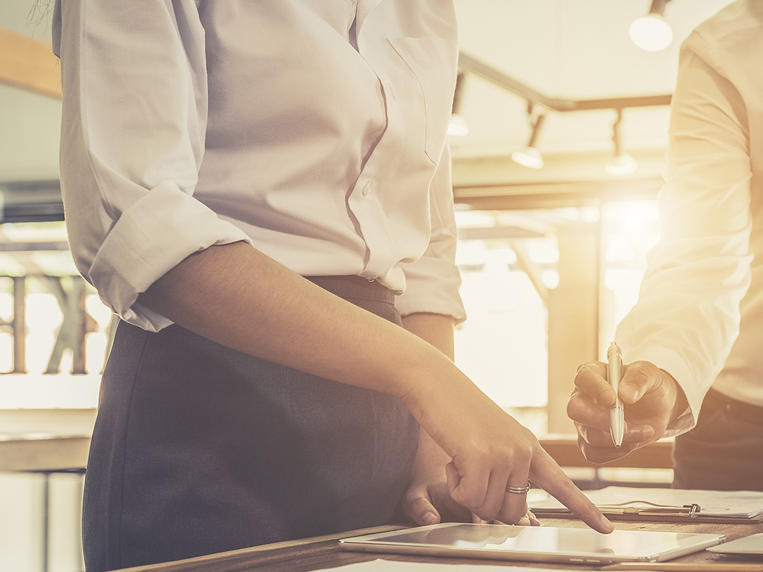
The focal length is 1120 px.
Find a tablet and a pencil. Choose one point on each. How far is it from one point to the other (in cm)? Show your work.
Tablet: at (533, 542), depth ≈ 66.8 cm
Pencil: at (748, 568), depth ≈ 57.9 cm
Offset across the image ≈ 11.2 cm
Depth offset = 66.8 − 57.9 = 8.9 cm
Total distance = √(offset across the image² + depth offset²) = √(11.2² + 8.9²) = 14.3 cm
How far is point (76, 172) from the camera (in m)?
0.662
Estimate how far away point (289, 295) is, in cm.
65.4
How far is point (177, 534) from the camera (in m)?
0.705
